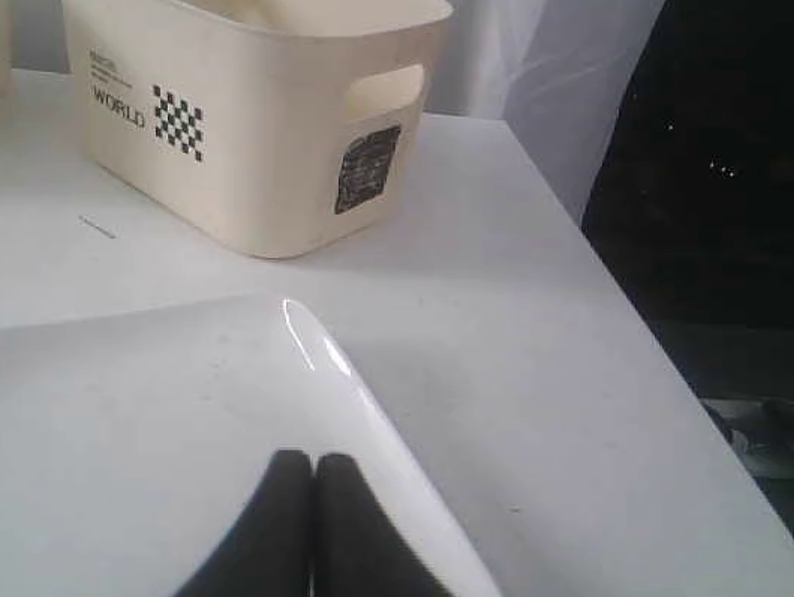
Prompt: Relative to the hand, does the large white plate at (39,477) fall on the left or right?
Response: left

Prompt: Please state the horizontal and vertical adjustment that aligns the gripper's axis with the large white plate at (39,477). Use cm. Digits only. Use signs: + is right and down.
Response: [-11, 11]

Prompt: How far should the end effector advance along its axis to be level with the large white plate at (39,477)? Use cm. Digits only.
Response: 17

